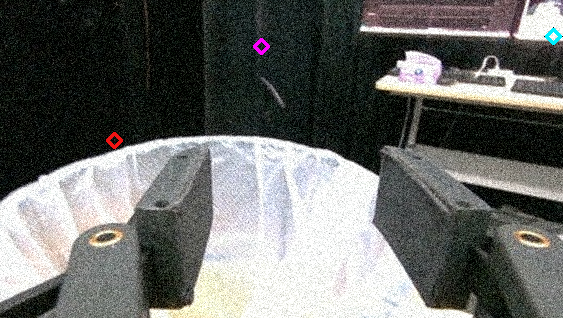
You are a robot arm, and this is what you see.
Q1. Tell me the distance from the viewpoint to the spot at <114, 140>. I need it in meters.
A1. 1.44 m

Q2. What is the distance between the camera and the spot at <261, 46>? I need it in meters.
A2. 1.52 m

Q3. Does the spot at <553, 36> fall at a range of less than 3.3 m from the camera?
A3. yep

